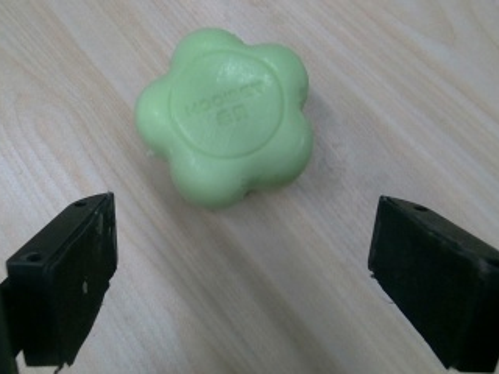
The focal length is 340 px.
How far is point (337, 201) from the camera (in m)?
0.143
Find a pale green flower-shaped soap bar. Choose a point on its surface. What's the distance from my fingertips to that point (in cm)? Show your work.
Where the fingertips would meet: at (236, 206), depth ≈ 11.2 cm
Pale green flower-shaped soap bar: at (220, 120), depth ≈ 11.3 cm
Ahead = object depth - fingertip depth = 11.3 - 11.2 = 0.1 cm
Right of the fingertips ≈ -0.5 cm
Down from the fingertips ≈ -2.8 cm
Total distance = sqrt(ahead^2 + right^2 + down^2) = sqrt(0.1^2 + (-0.5)^2 + (-2.8)^2) = 2.8 cm
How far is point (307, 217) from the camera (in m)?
0.142
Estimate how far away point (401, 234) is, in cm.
8.1
